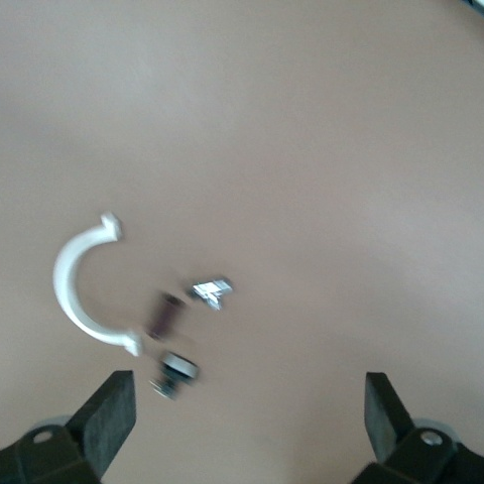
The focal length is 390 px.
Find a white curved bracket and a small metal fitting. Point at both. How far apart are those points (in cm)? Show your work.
White curved bracket: at (108, 232), depth ≈ 53.6 cm
Small metal fitting: at (177, 370), depth ≈ 56.3 cm
Difference across the image ≈ 21.8 cm
Depth difference = 56.3 - 53.6 = 2.7 cm
Total distance = √(difference across the image² + depth difference²) = √(21.8² + 2.7²) = 22.0 cm
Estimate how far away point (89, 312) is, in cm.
57.3
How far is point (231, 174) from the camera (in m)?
0.543
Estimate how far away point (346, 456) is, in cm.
63.4
